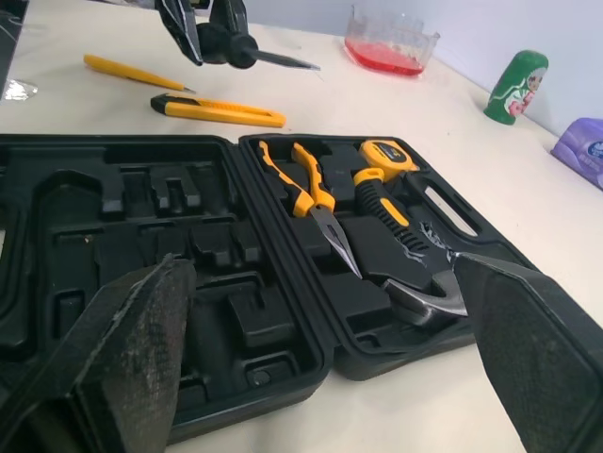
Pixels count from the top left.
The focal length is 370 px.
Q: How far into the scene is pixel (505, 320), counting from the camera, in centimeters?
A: About 7.6 centimeters from the camera.
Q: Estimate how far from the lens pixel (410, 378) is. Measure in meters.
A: It's 0.215 meters away.
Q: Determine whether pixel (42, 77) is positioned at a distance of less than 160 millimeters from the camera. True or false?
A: False
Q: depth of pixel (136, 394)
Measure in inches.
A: About 2.4 inches from the camera.
